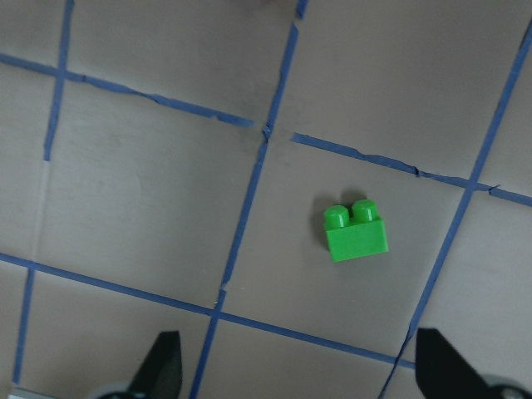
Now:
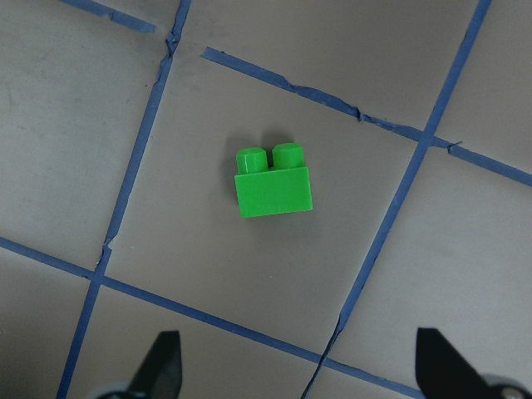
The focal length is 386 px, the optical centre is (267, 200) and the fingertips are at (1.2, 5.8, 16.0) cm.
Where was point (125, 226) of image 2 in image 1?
[235, 273]
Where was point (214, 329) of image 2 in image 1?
[309, 345]
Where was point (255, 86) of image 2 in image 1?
[334, 158]
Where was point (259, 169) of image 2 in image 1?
[345, 225]
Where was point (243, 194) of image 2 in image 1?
[334, 244]
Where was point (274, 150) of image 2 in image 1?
[354, 207]
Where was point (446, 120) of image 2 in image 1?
[486, 169]
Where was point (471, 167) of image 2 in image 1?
[508, 203]
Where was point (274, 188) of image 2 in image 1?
[358, 237]
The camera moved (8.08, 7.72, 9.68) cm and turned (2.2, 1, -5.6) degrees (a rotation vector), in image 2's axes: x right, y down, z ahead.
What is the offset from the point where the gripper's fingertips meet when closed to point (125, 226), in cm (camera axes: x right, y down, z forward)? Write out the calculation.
In image 1: (235, 273)
Lens distortion: small
Corrected for the turn = (235, 273) rotated by (-2.2, -1, 5.6) degrees = (220, 285)
Shift in x = 220 − 125 = 95 px
Pixels from centre = 220 − 267 = -47 px
Depth = (focal length × move right − pixels from centre × move ahead) / shift = (386 × 8.08 − (-47) × 9.68) / 95 = (3118.88 − (-454.96)) / 95 = 3573.84 / 95 = 37.6 cm
Right of the camera = (x − centre x) × depth / focal length = (125 − 267) × 37.6 / 386 = -13.8 cm
Down from the camera = (y − centre y) × depth / focal length = (226 − 200) × 37.6 / 386 = 2.5 cm
From the fingertips = (right, down, depth) − fingertips = (-13.8, 2.5, 37.6) − (1.2, 5.8, 16.0) = (-15.0, -3.3, 21.6) cm
Between the fingers? no
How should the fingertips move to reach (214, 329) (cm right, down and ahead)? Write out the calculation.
In image 1: (309, 345)
Lens distortion: small
Corrected for the turn = (309, 345) rotated by (-2.2, -1, 5.6) degrees = (288, 365)
Shift in x = 288 − 214 = 74 px
Pixels from centre = 288 − 267 = 21 px
Depth = (focal length × move right − pixels from centre × move ahead) / shift = (386 × 8.08 − 21 × 9.68) / 74 = (3118.88 − 203.28) / 74 = 2915.6 / 74 = 39.4 cm
Right of the camera = (x − centre x) × depth / focal length = (214 − 267) × 39.4 / 386 = -5.4 cm
Down from the camera = (y − centre y) × depth / focal length = (329 − 200) × 39.4 / 386 = 13.2 cm
From the fingertips = (right, down, depth) − fingertips = (-5.4, 13.2, 39.4) − (1.2, 5.8, 16.0) = (-6.6, 7.4, 23.4) cm
Between the fingers? no
